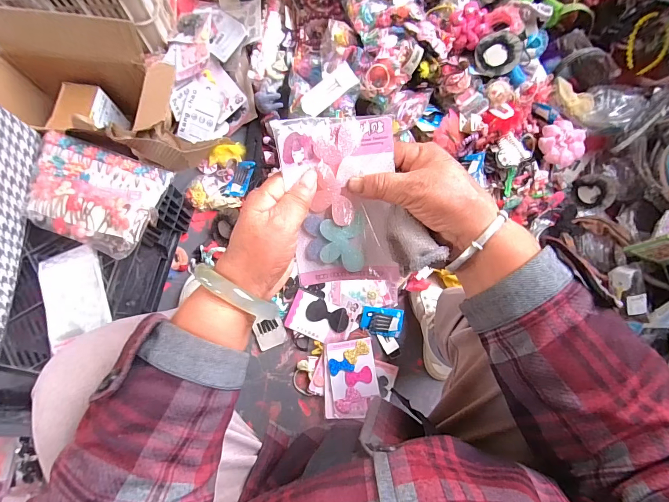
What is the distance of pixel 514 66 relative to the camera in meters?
0.778

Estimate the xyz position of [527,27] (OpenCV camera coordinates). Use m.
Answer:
(0.444, -0.513, 0.811)

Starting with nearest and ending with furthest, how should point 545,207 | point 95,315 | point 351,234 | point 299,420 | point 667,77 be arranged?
point 351,234 → point 95,315 → point 299,420 → point 545,207 → point 667,77

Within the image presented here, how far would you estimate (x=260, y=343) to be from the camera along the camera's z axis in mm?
758

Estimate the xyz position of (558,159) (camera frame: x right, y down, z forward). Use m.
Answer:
(0.502, -0.205, 0.788)

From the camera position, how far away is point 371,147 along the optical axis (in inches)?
11.34

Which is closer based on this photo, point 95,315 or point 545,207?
point 95,315

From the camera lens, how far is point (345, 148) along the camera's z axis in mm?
284

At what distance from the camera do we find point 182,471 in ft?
0.807

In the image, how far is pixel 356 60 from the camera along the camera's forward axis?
766 millimetres

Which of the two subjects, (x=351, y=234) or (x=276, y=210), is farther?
(x=351, y=234)

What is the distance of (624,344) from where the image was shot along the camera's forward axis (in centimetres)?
24.5

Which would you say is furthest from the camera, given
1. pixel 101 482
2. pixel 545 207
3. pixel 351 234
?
pixel 545 207

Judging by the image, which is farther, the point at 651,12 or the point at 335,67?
the point at 651,12

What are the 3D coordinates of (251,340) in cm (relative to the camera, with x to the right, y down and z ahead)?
(-18.1, 19.6, 76.9)

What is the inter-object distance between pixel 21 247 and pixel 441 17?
93.4 centimetres

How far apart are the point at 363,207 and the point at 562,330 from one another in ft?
0.571

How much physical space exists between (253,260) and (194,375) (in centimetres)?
9.0

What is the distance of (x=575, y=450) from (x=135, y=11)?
1060mm

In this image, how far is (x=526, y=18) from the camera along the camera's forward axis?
2.626 feet

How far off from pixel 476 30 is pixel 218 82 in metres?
0.598

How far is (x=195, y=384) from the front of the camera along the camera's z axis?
0.247 metres

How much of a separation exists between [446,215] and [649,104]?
85.3 centimetres
